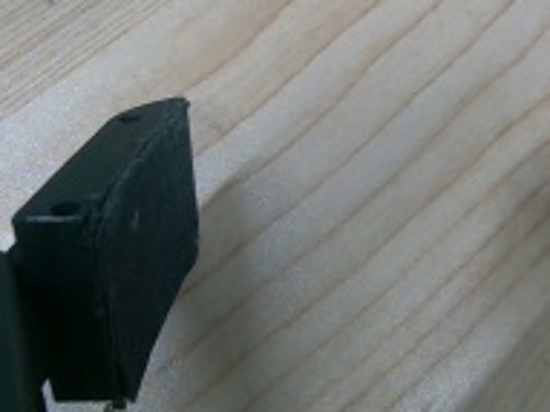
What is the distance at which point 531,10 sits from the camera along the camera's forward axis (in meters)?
0.119

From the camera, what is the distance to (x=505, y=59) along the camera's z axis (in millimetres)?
115

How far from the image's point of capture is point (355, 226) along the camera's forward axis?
0.106m

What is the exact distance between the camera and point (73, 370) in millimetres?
74

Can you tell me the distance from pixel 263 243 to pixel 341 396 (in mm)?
28

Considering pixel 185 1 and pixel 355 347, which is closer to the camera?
pixel 355 347

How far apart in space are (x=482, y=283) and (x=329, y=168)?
3.3 centimetres

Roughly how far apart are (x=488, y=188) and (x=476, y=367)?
3.0cm

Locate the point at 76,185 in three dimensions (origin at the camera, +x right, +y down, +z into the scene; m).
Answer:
(-0.022, -0.002, 0.074)

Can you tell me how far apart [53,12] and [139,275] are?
0.244ft

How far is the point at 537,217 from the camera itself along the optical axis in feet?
0.338

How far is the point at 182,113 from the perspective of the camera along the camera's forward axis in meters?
0.093

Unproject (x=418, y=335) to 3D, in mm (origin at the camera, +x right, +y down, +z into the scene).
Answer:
(23, 20, 98)

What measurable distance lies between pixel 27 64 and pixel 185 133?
0.049 metres

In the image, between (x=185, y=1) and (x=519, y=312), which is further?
(x=185, y=1)

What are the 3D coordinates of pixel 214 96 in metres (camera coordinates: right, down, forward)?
(-0.011, -0.021, 0.118)

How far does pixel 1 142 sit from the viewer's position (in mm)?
119

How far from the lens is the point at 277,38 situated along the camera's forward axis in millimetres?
122

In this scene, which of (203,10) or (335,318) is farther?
(203,10)

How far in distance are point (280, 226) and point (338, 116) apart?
0.023 metres

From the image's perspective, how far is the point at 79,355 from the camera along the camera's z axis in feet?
0.240
